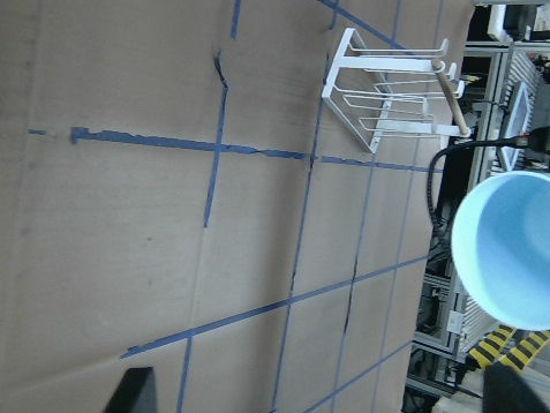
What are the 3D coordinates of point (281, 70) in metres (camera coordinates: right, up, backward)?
(0.010, 0.190, -0.740)

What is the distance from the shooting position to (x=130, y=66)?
528 millimetres

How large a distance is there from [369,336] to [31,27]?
38.80 inches

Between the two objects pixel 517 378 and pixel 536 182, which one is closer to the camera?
pixel 517 378

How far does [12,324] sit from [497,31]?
1722 millimetres

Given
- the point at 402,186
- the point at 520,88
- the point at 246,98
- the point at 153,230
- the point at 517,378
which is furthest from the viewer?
the point at 520,88

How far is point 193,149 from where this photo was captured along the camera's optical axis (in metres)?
0.62

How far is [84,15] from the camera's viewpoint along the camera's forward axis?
0.47 metres

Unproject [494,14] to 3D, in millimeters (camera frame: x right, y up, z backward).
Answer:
(742, 650, -1764)

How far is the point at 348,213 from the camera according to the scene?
1.01m

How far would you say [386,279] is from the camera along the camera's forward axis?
1.24m

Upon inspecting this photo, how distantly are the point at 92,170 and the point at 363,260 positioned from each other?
2.325 feet

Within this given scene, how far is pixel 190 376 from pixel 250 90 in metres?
0.38

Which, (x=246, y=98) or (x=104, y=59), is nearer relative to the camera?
(x=104, y=59)

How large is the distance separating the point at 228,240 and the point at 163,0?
31.7 centimetres

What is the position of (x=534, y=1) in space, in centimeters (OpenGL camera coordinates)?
(65.1, 51.4, -130.4)

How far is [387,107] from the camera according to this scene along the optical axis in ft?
3.40

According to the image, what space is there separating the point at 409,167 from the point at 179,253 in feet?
2.41

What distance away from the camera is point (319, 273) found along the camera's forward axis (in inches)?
37.70

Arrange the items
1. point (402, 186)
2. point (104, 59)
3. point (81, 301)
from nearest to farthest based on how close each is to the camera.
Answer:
point (104, 59)
point (81, 301)
point (402, 186)

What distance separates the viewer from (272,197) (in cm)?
78.5

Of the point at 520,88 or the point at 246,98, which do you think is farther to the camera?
the point at 520,88

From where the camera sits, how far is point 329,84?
845 mm
